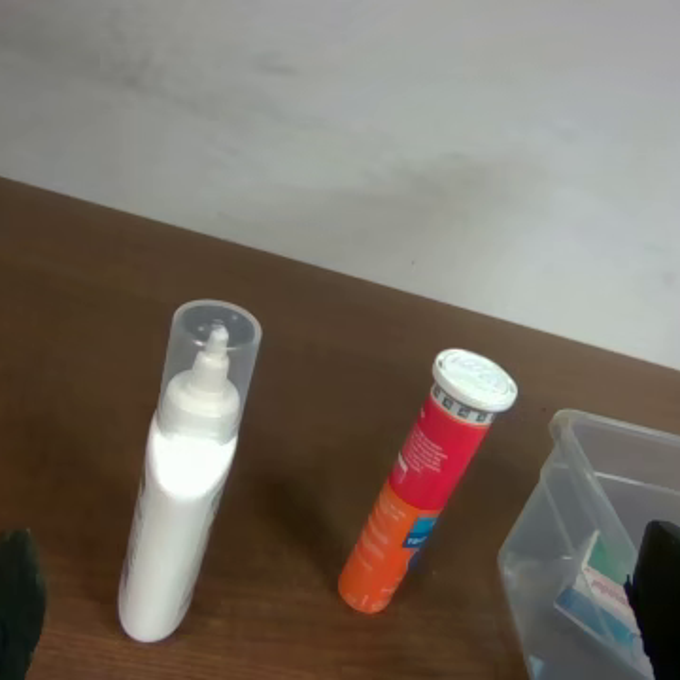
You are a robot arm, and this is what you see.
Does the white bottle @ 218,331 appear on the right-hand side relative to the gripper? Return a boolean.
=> False
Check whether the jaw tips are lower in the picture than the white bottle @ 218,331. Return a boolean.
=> True
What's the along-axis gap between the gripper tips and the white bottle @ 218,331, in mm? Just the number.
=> 110
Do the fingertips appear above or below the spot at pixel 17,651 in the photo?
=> Above
